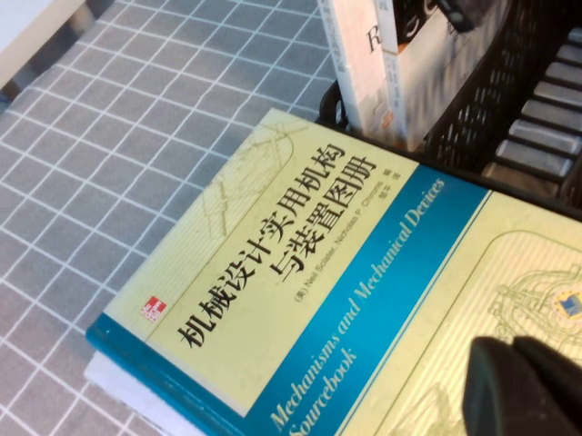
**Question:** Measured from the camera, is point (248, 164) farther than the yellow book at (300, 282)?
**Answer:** yes

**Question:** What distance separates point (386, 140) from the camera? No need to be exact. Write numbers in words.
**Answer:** forty centimetres

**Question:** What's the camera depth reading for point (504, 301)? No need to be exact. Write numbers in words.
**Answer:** twenty-eight centimetres

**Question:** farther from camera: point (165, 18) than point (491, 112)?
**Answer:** yes

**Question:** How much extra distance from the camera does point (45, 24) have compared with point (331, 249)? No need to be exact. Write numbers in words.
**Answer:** thirty-three centimetres

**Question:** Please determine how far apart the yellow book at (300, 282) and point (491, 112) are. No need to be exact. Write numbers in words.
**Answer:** twenty-two centimetres

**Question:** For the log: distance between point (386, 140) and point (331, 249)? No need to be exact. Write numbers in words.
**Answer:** thirteen centimetres

